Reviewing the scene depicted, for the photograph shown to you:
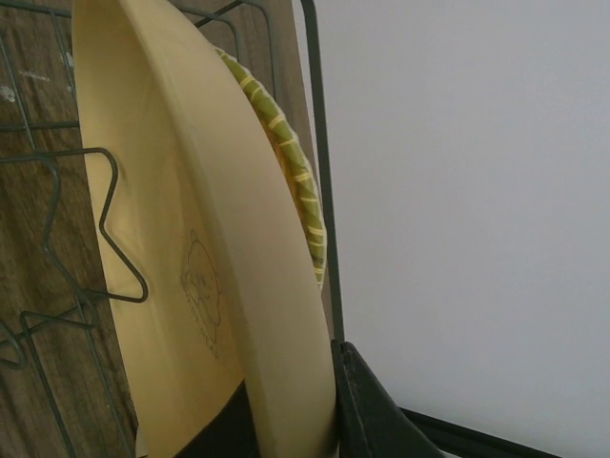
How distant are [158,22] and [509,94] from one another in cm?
38.8

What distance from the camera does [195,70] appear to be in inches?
2.47

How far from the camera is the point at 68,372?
24.3cm

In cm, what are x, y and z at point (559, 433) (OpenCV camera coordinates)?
(32.4, 25.8, 46.5)

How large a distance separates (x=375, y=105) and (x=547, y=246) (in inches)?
9.66

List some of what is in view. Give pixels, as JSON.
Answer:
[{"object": "yellow plate", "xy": [172, 239]}, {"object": "grid-patterned plate", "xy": [297, 181]}]

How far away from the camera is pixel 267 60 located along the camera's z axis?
407mm

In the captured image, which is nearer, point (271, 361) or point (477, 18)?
point (271, 361)

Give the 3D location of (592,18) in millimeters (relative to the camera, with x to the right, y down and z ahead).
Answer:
(245, -178, 313)

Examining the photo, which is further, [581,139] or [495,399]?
[495,399]

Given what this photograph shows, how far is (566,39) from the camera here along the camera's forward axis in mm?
326

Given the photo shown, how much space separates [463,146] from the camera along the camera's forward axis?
40.3 centimetres

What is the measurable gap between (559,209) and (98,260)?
424 millimetres

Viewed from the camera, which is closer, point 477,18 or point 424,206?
point 477,18

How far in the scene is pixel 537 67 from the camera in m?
0.344

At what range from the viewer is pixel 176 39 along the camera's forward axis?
65mm

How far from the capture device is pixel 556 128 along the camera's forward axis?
1.159 feet

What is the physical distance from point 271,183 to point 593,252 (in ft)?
1.426
